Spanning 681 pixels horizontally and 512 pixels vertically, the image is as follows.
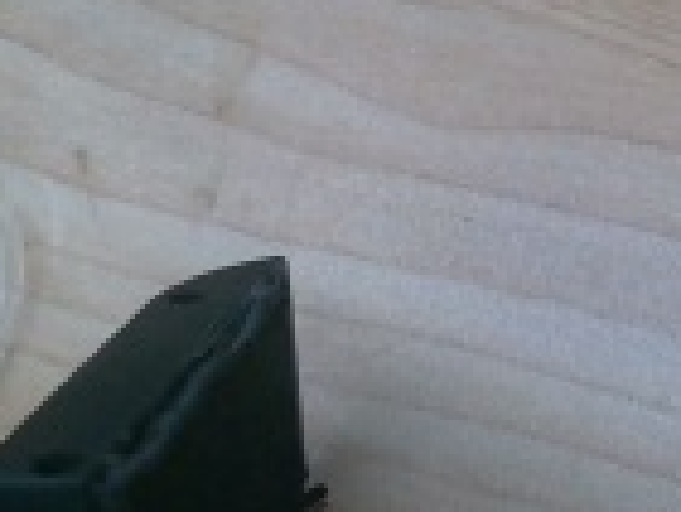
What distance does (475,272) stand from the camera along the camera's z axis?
0.114 metres

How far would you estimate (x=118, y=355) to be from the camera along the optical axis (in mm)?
78

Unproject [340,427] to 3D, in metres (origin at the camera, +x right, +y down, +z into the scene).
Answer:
(0.001, 0.017, 0.109)

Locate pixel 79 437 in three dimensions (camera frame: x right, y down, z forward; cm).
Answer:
(-1.5, 1.1, 6.8)

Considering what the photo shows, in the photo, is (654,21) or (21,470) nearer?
(21,470)

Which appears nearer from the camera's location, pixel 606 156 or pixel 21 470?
pixel 21 470

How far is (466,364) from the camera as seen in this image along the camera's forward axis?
0.109 m

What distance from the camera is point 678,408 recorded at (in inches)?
4.01

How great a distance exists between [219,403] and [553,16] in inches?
2.96

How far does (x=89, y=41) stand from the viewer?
0.463 ft

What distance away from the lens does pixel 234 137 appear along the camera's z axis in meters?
0.130

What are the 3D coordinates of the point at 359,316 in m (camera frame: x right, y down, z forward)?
(0.003, 0.006, 0.115)

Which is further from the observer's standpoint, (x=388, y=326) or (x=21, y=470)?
(x=388, y=326)

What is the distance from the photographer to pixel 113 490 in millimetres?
64

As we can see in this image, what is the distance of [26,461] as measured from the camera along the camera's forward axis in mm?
66

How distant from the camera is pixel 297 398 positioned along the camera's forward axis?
9.3 cm

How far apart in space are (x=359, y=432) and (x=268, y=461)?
0.083 feet

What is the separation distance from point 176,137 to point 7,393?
0.112 ft

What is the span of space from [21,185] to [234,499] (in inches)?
2.58

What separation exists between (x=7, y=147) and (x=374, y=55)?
4.4 centimetres
